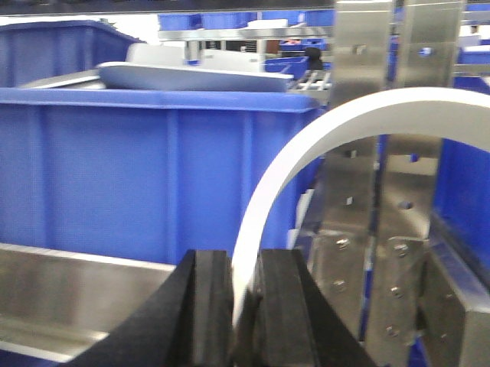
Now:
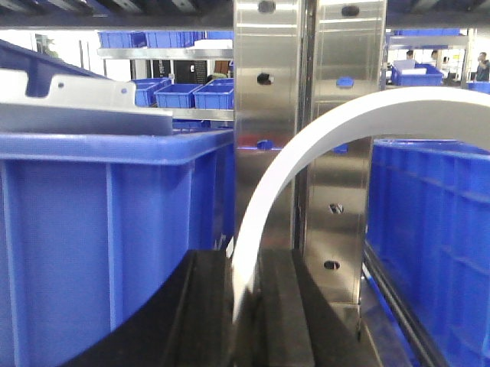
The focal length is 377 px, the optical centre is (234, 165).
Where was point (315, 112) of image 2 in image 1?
[400, 77]
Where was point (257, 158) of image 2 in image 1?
hidden
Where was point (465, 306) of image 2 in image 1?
out of view
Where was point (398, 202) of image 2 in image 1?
[462, 166]
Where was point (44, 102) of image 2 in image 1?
[195, 68]
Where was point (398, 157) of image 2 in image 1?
hidden
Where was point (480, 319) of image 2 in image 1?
out of view
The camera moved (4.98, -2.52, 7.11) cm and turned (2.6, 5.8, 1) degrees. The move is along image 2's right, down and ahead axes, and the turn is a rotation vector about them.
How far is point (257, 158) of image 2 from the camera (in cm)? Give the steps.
Match in image 1: hidden, so can't triangulate
Estimated depth ≈ 29.3 cm
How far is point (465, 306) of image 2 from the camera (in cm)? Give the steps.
Match in image 1: out of view, so can't triangulate
Estimated depth ≈ 28.3 cm
